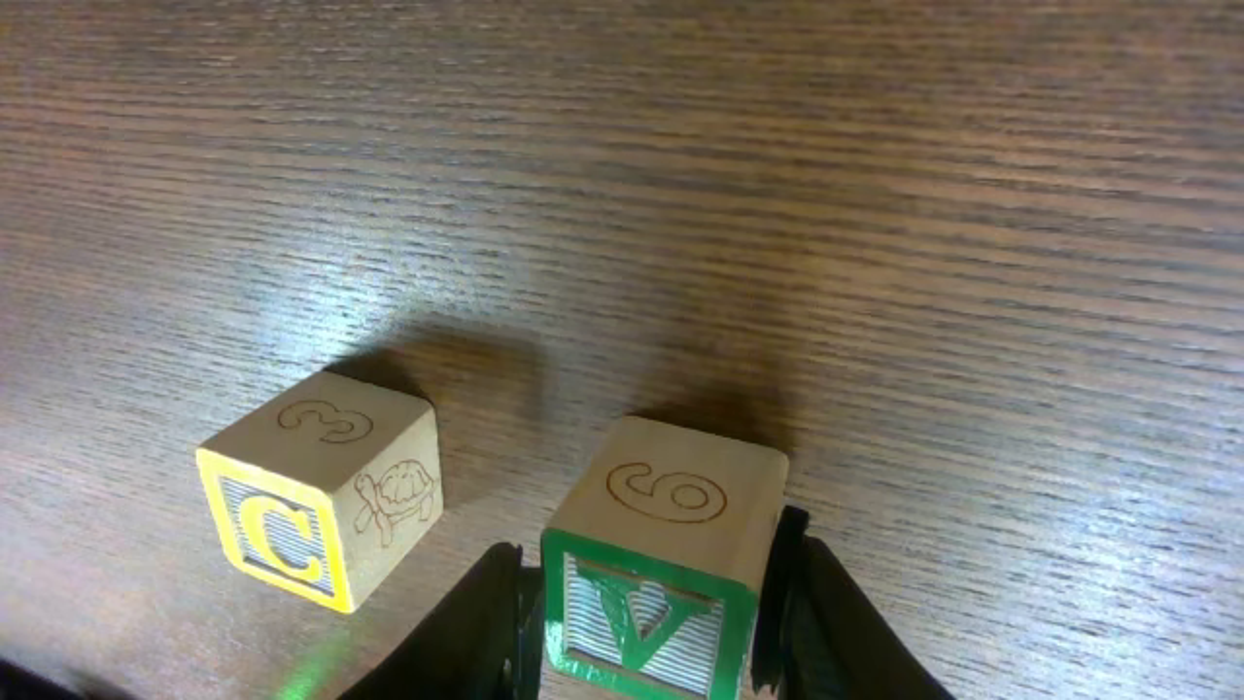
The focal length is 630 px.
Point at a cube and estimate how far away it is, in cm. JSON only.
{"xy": [321, 467], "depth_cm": 10.6}
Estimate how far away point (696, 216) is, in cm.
9.1
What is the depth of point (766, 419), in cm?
10.2
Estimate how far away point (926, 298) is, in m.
0.09
